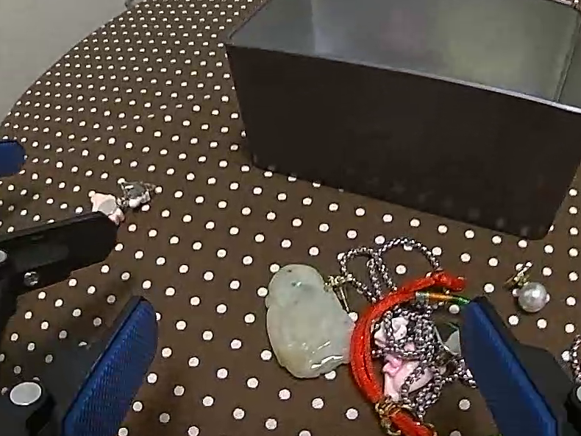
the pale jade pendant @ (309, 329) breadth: 3 centimetres
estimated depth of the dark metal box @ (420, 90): 15 centimetres
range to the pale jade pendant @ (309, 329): 15 centimetres
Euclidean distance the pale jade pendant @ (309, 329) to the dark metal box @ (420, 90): 9 centimetres
